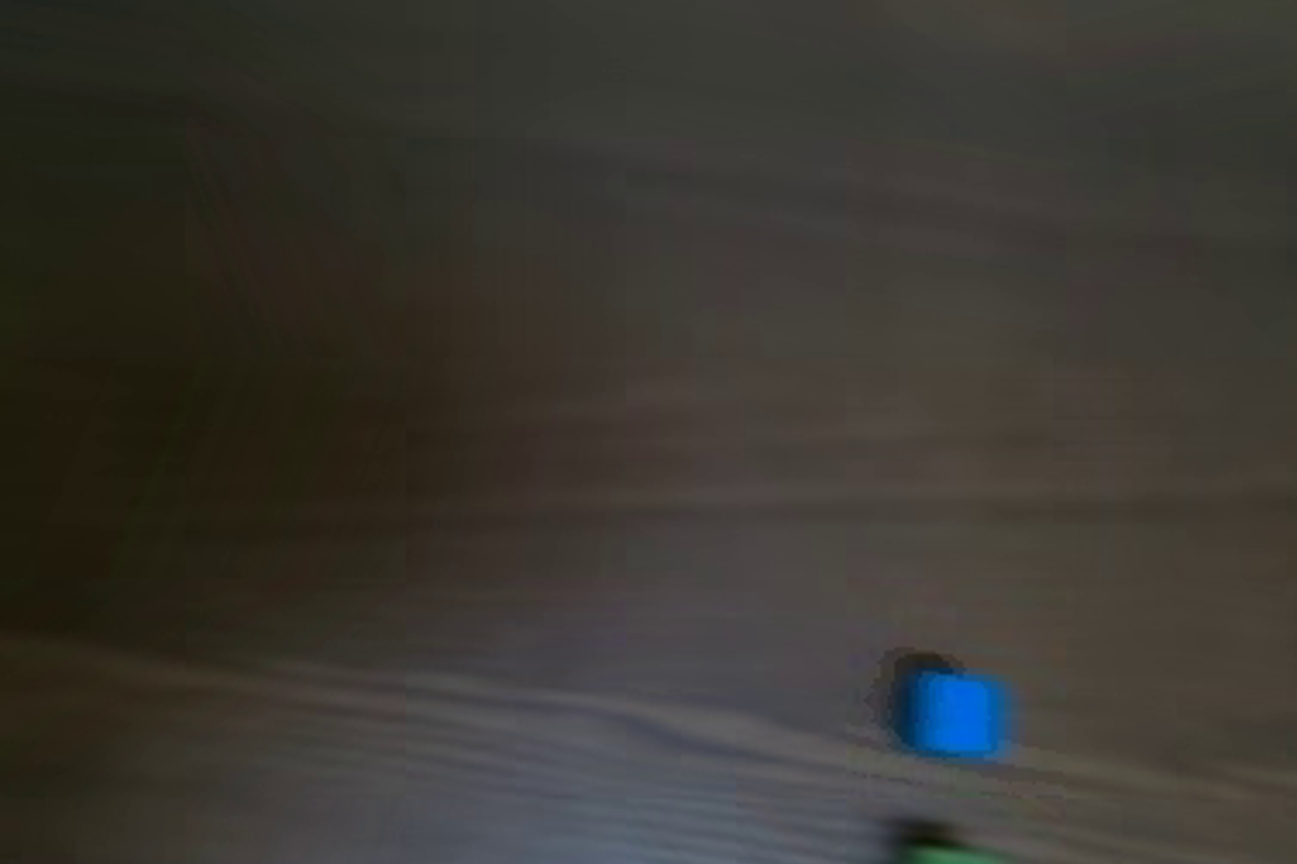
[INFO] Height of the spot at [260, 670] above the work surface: 0.0 centimeters
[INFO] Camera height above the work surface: 40.7 centimeters
